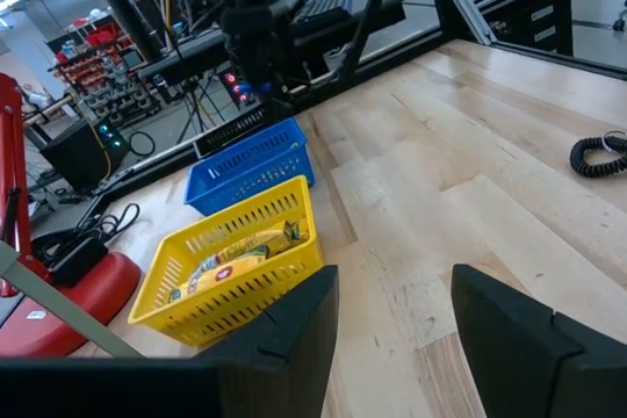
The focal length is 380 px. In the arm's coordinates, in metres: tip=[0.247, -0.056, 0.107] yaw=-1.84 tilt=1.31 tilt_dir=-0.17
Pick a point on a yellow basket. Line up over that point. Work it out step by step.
Yellow basket: at (214, 311)
Spot straight below the gripper: below the image
Offset right in the image ~ -0.170 m
Offset up in the image ~ 0.110 m
Image right, in the arm's axes = (cos(yaw), sin(yaw)) = (cos(-1.84), sin(-1.84)) = (-0.266, -0.964)
Image up, in the arm's axes = (-sin(yaw), cos(yaw)) = (0.964, -0.266)
Move = offset right * image right + offset up * image up = -0.170 * (-0.266, -0.964) + 0.110 * (0.964, -0.266) = (0.151, 0.135) m
Target = tip + move = (0.247, -0.056) + (0.151, 0.135) = (0.398, 0.079) m
Distance to move = sqrt(0.151**2 + 0.135**2) = 0.203 m
Lined up before moving (within 0.02 m)? 0.203 >= 0.02, so no
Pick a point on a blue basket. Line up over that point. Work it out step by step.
Blue basket: at (265, 170)
Spot straight below the gripper: below the image
Offset right in the image ~ -0.159 m
Offset up in the image ~ 0.290 m
Image right, in the arm's axes = (cos(yaw), sin(yaw)) = (cos(-1.84), sin(-1.84)) = (-0.266, -0.964)
Image up, in the arm's axes = (-sin(yaw), cos(yaw)) = (0.964, -0.266)
Move = offset right * image right + offset up * image up = -0.159 * (-0.266, -0.964) + 0.290 * (0.964, -0.266) = (0.322, 0.076) m
Target = tip + move = (0.247, -0.056) + (0.322, 0.076) = (0.569, 0.020) m
Distance to move = sqrt(0.322**2 + 0.076**2) = 0.331 m
Lined up before moving (within 0.02 m)? 0.331 >= 0.02, so no
